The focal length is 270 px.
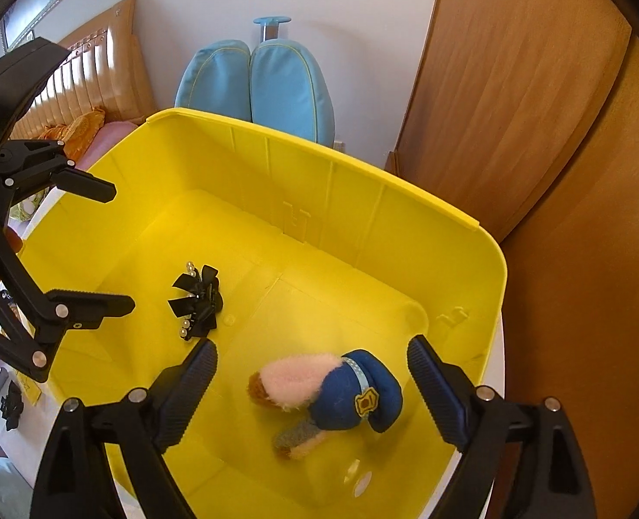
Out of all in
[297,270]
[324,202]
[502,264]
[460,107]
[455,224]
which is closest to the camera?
[502,264]

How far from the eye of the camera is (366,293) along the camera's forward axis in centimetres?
25.1

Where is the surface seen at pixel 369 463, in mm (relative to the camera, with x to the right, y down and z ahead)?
(40, 158, 159)

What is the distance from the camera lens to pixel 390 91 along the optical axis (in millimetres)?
802

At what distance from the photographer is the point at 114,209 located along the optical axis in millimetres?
215

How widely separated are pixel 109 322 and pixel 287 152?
24.6 centimetres

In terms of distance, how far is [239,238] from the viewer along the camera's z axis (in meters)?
0.27

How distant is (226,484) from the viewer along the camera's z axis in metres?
0.15

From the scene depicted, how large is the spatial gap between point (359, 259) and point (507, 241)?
0.23 m

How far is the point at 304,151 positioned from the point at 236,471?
25.8cm

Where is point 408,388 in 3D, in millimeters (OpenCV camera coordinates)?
(75, 107, 194)

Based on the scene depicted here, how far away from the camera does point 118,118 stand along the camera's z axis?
2.620ft

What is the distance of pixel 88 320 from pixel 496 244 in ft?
0.78

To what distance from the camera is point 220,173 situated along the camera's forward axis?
0.26 meters

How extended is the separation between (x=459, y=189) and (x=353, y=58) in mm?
643

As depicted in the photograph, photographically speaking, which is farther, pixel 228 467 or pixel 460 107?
pixel 460 107

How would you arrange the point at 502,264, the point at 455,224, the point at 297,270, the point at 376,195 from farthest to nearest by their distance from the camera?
the point at 297,270, the point at 376,195, the point at 455,224, the point at 502,264

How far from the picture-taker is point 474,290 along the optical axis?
0.16 metres

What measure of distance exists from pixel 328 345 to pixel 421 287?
0.321ft

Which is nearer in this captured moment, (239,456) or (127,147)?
(239,456)

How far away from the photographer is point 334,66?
748 mm

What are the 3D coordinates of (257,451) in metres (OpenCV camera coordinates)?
(-0.049, 0.154, 0.168)

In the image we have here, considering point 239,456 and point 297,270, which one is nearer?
point 239,456
